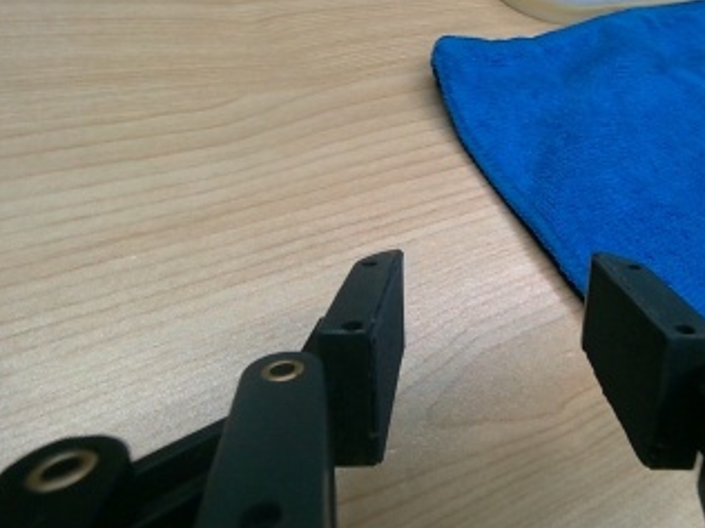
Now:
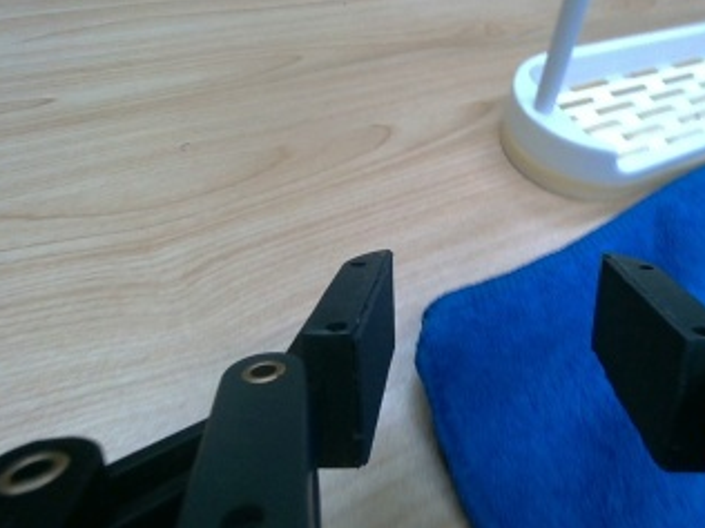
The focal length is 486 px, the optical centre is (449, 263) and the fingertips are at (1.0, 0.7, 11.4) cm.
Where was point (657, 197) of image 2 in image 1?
[602, 20]
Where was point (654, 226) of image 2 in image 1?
[599, 34]
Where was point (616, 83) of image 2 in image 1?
out of view
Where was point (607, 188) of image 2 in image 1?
[567, 10]
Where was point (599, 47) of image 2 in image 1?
out of view
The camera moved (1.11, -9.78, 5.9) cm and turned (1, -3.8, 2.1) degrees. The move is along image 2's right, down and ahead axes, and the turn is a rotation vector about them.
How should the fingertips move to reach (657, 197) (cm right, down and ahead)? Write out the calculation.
Match in image 1: (602, 20)
Lens distortion: small
Corrected for the turn = (602, 20) rotated by (-1, 3.8, -2.1) degrees = (628, 19)
Disparity in y = 19 - 197 = -178 px
Pixels from centre = 19 - 263 = -244 px
Depth = (focal length * move down - pixels from centre * move ahead) / disparity = (486 * (-9.78) - (-244) * 5.9) / (-178) = (-4753.08 - (-1439.6)) / (-178) = -3313.48 / (-178) = 18.6 cm
Right of the camera = (x - centre x) * depth / focal length = (657 - 449) * 18.6 / 486 = 8.0 cm
Down from the camera = (y - centre y) * depth / focal length = (197 - 263) * 18.6 / 486 = -2.5 cm
Offset = (right, down, depth) - fingertips = (8.0, -2.5, 18.6) - (1.0, 0.7, 11.4) = (7.0, -3.2, 7.2) cm
Between the fingers? no
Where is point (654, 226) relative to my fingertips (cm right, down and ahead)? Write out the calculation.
Match in image 1: (599, 34)
Lens distortion: small
Corrected for the turn = (599, 34) rotated by (-1, 3.8, -2.1) degrees = (625, 33)
Disparity in y = 33 - 226 = -193 px
Pixels from centre = 33 - 263 = -230 px
Depth = (focal length * move down - pixels from centre * move ahead) / disparity = (486 * (-9.78) - (-230) * 5.9) / (-193) = (-4753.08 - (-1357)) / (-193) = -3396.08 / (-193) = 17.6 cm
Right of the camera = (x - centre x) * depth / focal length = (654 - 449) * 17.6 / 486 = 7.4 cm
Down from the camera = (y - centre y) * depth / focal length = (226 - 263) * 17.6 / 486 = -1.3 cm
Offset = (right, down, depth) - fingertips = (7.4, -1.3, 17.6) - (1.0, 0.7, 11.4) = (6.4, -2.0, 6.2) cm
Between the fingers? no
